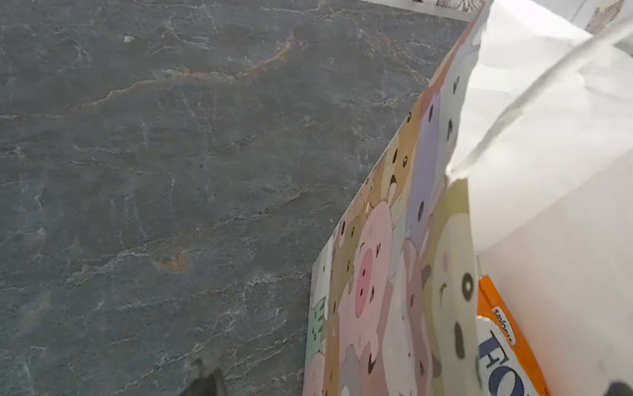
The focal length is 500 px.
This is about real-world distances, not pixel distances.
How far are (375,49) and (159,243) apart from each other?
0.262 meters

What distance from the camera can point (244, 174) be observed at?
0.403 m

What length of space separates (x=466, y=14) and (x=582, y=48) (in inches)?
18.26

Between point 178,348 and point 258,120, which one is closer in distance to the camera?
point 178,348

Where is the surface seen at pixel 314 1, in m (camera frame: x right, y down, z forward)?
(0.000, -0.188, 0.497)

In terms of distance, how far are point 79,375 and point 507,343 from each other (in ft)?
0.812

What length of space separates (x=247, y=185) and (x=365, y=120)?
0.123m

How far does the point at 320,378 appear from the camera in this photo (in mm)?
277

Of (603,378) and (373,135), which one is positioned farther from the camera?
(373,135)

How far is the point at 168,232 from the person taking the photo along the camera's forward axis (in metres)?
0.373

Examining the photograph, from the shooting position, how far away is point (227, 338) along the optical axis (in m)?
0.354

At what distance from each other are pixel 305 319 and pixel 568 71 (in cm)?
25.4

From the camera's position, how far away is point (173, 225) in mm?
376

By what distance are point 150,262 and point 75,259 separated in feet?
0.140

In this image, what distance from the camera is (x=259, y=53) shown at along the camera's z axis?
1.493 feet

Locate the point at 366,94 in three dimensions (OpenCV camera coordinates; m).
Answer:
(0.050, -0.092, 0.463)

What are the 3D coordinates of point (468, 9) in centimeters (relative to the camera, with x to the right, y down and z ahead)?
(19.3, -22.2, 57.9)

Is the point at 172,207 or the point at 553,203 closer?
the point at 553,203

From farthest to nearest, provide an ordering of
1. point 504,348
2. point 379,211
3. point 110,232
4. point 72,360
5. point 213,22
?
point 213,22 > point 110,232 > point 72,360 > point 504,348 > point 379,211

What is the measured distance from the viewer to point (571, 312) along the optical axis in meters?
0.266

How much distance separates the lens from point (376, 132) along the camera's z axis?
0.446 m

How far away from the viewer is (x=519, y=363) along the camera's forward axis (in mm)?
289

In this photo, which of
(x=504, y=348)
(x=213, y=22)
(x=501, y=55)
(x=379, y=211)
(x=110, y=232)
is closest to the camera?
(x=501, y=55)
